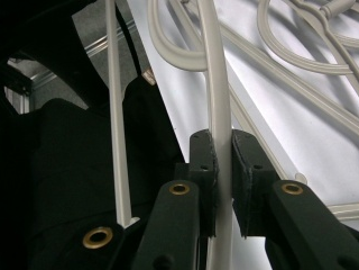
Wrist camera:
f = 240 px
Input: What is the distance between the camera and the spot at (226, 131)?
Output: 10.7 cm
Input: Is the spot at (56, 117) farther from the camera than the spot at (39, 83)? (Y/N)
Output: N
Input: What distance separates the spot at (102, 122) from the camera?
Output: 34.0 cm
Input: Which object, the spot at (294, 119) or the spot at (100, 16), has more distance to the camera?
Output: the spot at (100, 16)
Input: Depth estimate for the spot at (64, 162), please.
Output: 30.2 cm
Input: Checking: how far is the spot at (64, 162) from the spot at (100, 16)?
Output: 123.9 cm
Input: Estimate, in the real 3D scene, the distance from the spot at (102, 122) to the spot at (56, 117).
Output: 6.6 cm
